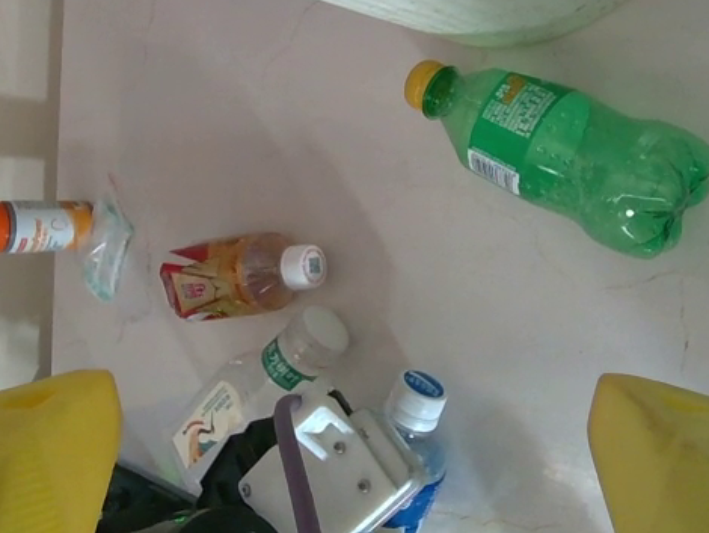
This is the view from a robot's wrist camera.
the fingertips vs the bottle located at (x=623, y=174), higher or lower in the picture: Lower
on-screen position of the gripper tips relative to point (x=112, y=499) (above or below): Above
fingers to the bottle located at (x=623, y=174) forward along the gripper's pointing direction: 16.3 cm
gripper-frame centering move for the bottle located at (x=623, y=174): Right 11.6 cm; down 3.7 cm
